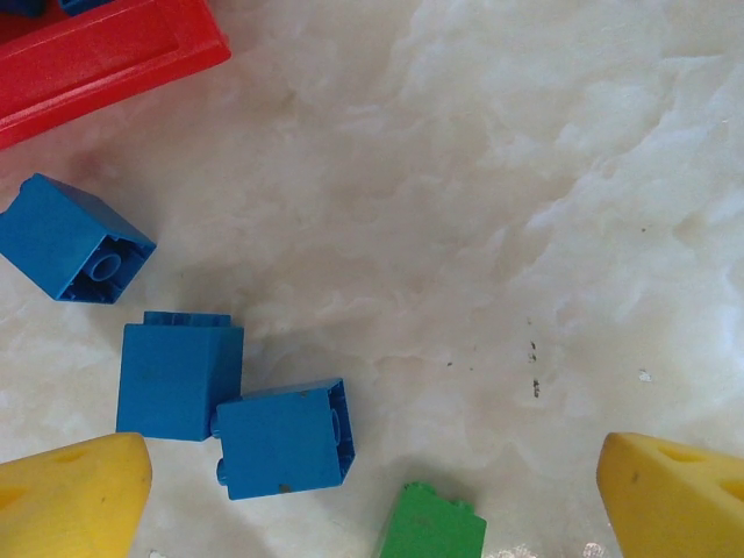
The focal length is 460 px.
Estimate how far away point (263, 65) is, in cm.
19.6
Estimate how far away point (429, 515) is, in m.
0.157
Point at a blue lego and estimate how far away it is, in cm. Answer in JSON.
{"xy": [63, 237], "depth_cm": 16.4}
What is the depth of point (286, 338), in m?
0.185
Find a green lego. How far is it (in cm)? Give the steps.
Position in the image: (430, 526)
Edges: (391, 520), (484, 520)
Size in pixels = 484 − 391 = 93 px
True size ≈ 3.3 cm
Distance = focal length × true size ÷ size in pixels = 460 × 3.3 ÷ 93 = 16.3 cm
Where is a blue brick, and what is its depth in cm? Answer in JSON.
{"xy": [287, 442], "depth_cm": 14.9}
